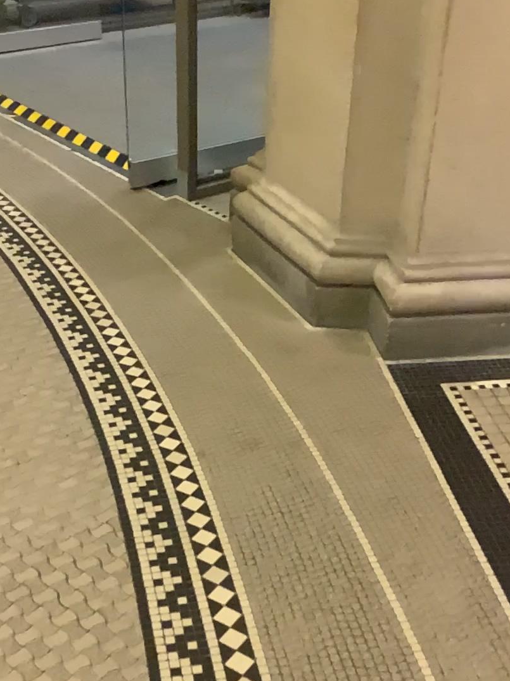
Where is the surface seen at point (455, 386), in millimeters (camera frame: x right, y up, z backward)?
(554, -129, -2813)

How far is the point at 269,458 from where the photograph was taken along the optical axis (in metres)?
2.46

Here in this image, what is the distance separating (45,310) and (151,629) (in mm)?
1451

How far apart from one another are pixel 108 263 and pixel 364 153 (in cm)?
101

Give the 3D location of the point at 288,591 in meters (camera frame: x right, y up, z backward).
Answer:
(0.07, -0.51, -2.04)

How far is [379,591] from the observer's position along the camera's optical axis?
2.05 m

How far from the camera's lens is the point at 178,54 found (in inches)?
151

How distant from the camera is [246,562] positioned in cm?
211

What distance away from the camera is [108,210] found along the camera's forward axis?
389 cm

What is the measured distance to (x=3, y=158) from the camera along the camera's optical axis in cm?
438

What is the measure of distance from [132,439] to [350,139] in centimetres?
110

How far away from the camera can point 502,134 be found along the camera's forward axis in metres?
2.74

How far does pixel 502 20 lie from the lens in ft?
8.51

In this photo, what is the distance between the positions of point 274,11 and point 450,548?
1.74m

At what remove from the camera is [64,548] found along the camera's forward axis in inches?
83.8

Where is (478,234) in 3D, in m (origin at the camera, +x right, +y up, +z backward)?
(0.63, 0.29, -2.87)

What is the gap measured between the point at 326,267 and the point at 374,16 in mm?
735
